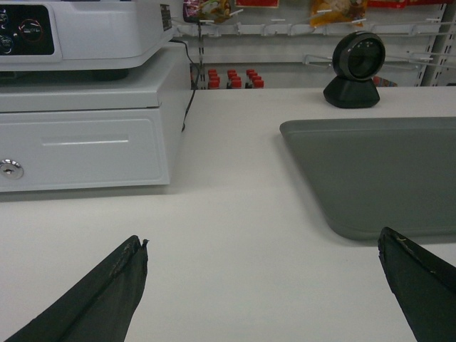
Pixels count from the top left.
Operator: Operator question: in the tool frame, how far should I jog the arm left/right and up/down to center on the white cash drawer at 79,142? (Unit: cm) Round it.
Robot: 15 cm to the left and 4 cm down
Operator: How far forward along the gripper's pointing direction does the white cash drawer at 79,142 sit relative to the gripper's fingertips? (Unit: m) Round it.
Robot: around 0.17 m
